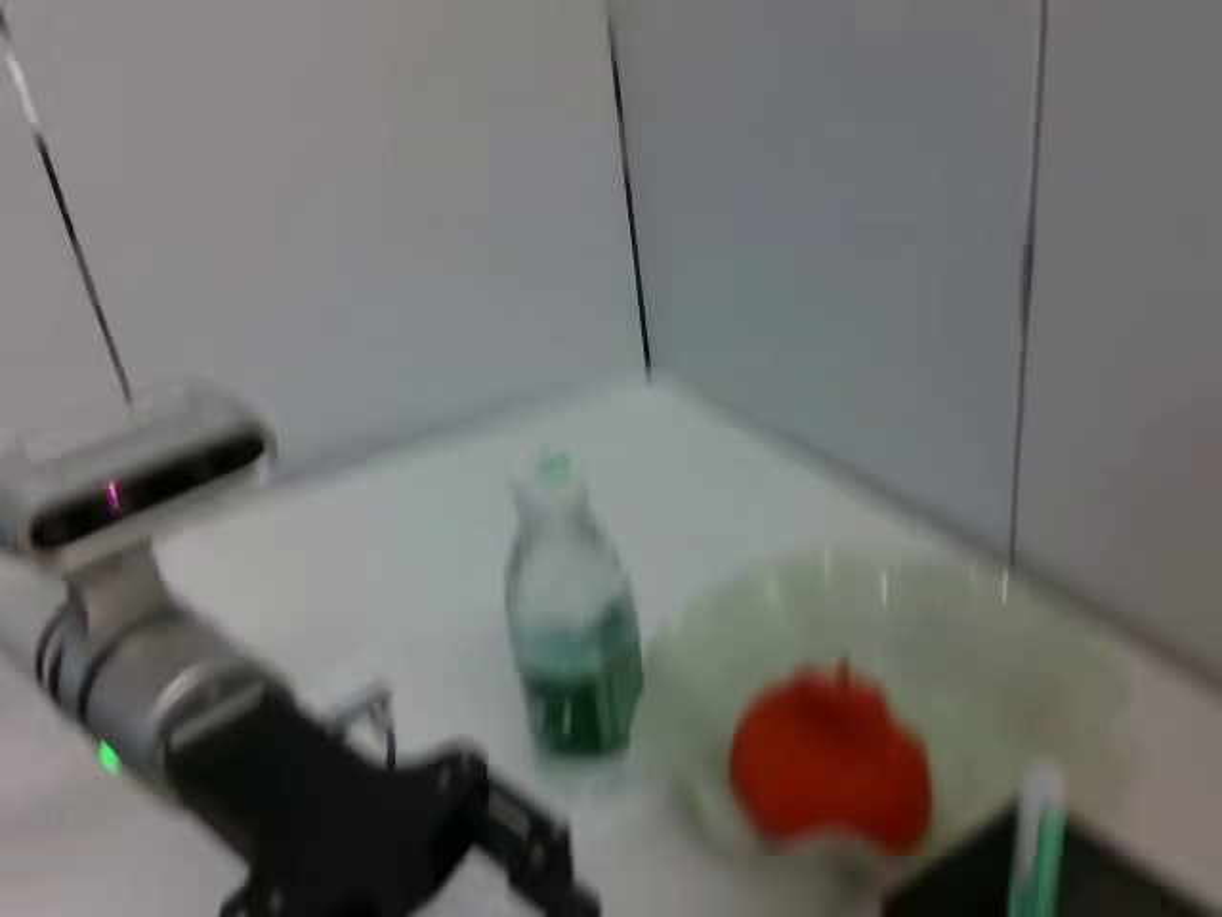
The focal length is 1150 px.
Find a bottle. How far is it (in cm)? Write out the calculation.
Position in the image: (568, 629)
Endpoints: (511, 633), (636, 610)
Size in the image = sqrt((636 - 511)**2 + (633 - 610)**2) = 127 px
True size ~ 5.8 cm
Depth = focal length * true size / size in the image = 1150 * 5.8 / 127 = 52.5 cm
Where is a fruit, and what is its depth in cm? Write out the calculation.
Position in the image: (833, 759)
Endpoints: (734, 741), (929, 767)
Size in the image = sqrt((929 - 734)**2 + (767 - 741)**2) = 197 px
True size ~ 8.4 cm
Depth = focal length * true size / size in the image = 1150 * 8.4 / 197 = 49.0 cm
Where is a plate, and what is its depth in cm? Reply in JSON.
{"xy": [991, 650], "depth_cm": 57.8}
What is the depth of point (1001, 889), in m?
0.365
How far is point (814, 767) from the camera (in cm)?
49.5
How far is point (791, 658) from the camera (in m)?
0.600
